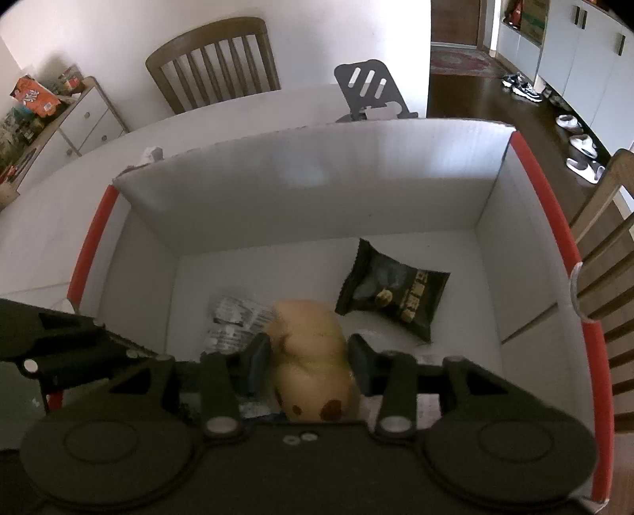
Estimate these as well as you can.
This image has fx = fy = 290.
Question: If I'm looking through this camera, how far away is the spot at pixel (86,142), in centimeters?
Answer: Roughly 80.3 cm from the viewpoint.

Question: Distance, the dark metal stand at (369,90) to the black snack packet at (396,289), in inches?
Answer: I'd say 7.8 in.

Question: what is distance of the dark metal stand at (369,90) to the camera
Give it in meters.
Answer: Somewhere near 0.245 m.

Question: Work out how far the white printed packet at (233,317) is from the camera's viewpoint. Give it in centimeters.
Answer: Looks like 21.3 cm.

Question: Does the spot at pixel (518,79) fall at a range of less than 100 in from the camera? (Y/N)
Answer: Y.

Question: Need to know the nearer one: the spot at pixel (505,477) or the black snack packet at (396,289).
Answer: The spot at pixel (505,477), it seems.

